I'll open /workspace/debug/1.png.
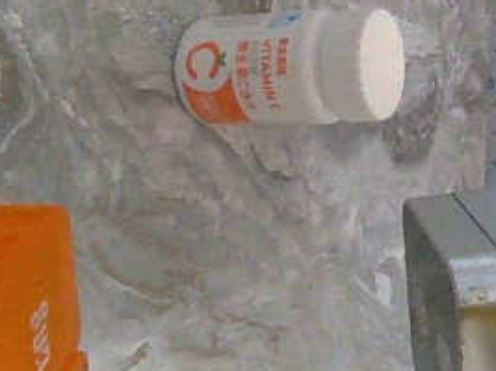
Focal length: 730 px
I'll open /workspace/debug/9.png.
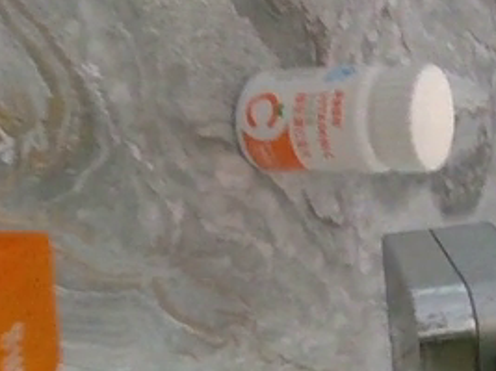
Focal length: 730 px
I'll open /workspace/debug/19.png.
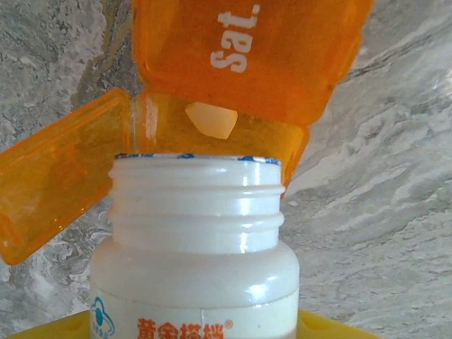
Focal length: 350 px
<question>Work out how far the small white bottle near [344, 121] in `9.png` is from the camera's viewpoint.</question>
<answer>Roughly 27.7 cm.</answer>
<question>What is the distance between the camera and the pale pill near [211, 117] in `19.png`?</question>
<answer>I'd say 8.0 cm.</answer>
